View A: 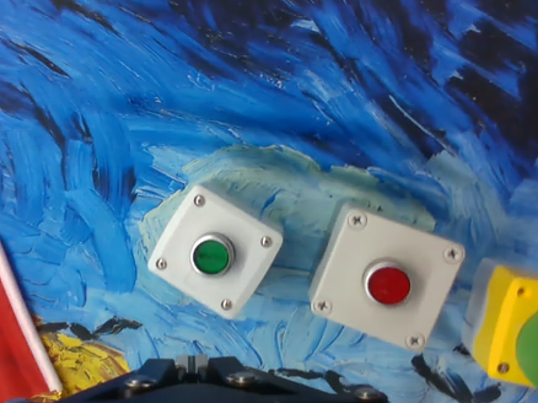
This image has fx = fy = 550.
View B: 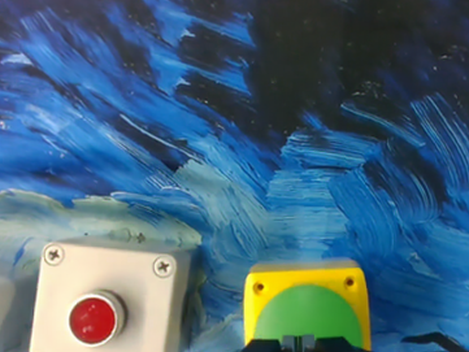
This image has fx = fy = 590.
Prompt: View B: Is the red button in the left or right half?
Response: Left

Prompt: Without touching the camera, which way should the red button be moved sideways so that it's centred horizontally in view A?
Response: Left

